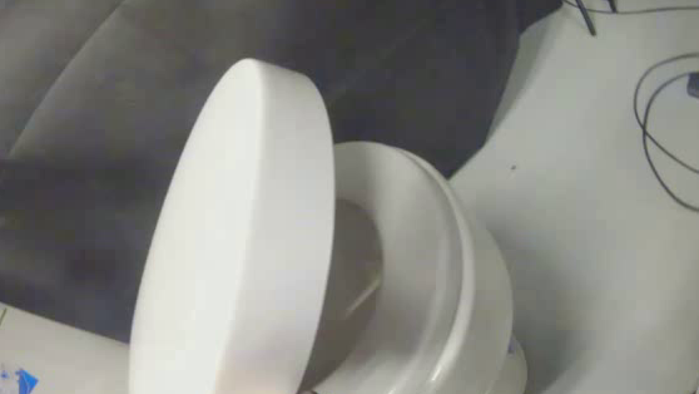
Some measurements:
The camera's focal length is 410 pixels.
Query: Is the gap between the camera and the white floor at [596, 202] smaller than 90 cm?
Result: Yep.
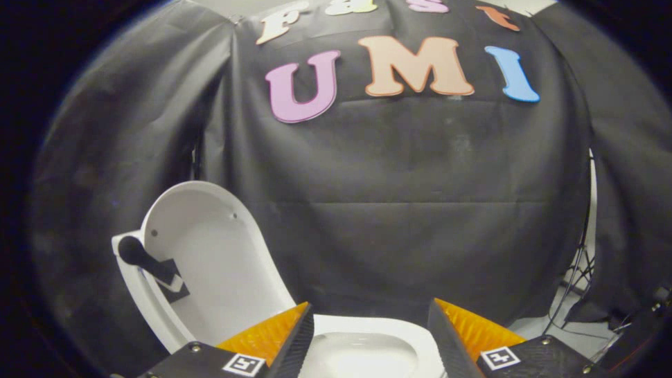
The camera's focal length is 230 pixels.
Query: Is the gap between the camera and the surface at [253, 81] smaller than 60 cm?
Result: Nope.
